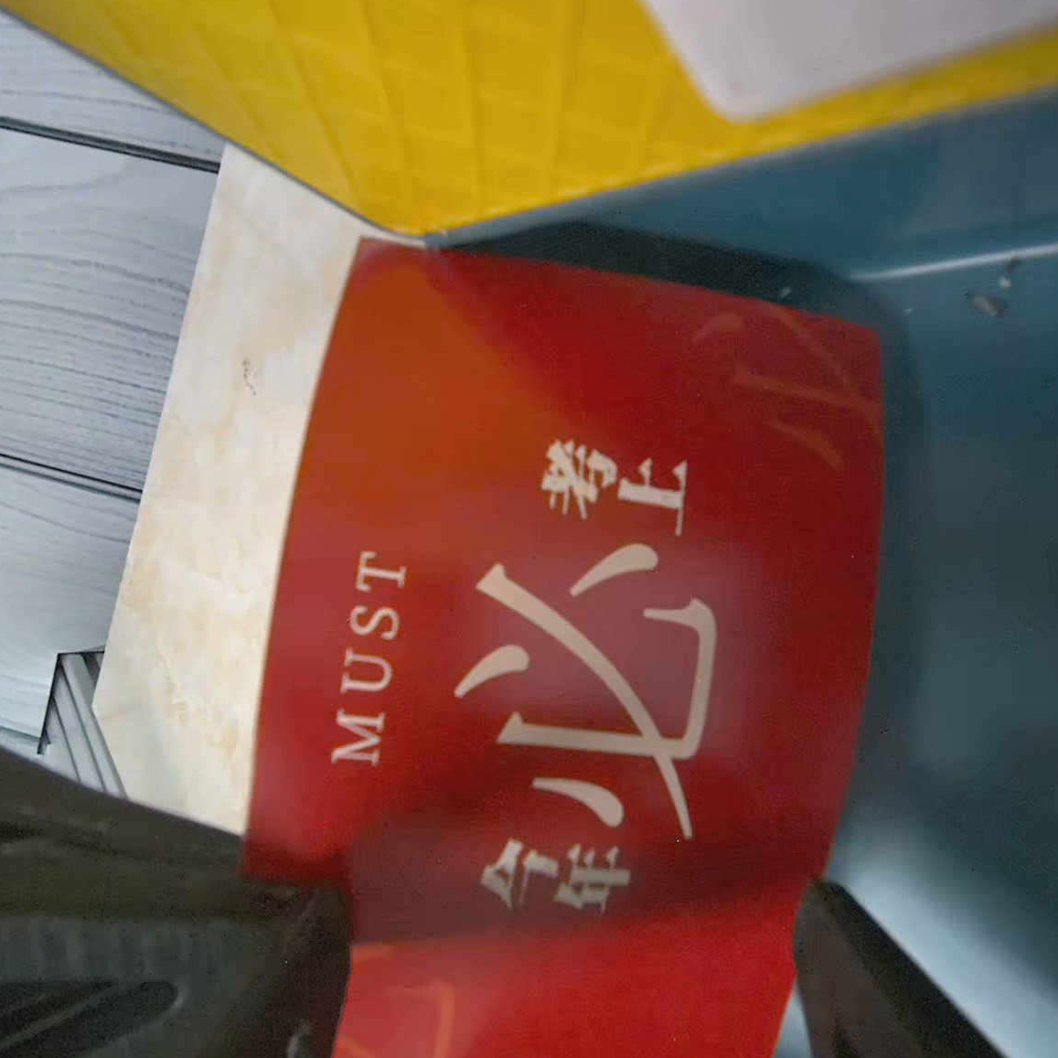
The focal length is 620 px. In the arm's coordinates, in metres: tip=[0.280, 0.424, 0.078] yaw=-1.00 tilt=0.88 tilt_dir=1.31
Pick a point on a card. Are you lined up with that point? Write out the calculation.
Card: at (563, 534)
Going straight down, the gripper lands at: (580, 892)
Offset right in the picture ≈ 0.010 m, ignoring height (the point only appears left of the landing spot because of the viewpoint)
Offset up in the picture ≈ 0.049 m
Picture right, in the arm's axes = (cos(yaw), sin(yaw)) = (cos(-1.00), sin(-1.00)) = (0.540, -0.841)
Picture up, in the arm's axes = (-sin(yaw), cos(yaw)) = (0.841, 0.540)
Move = offset right × picture right + offset up × picture up = 0.010 × (0.540, -0.841) + 0.049 × (0.841, 0.540) = (0.047, 0.018) m
Goal = tip + move = (0.280, 0.424) + (0.047, 0.018) = (0.327, 0.442) m
Length of the move = √(0.047² + 0.018²) = 0.050 m
Lined up (within 0.02 m)? 0.050 ≥ 0.02, so no
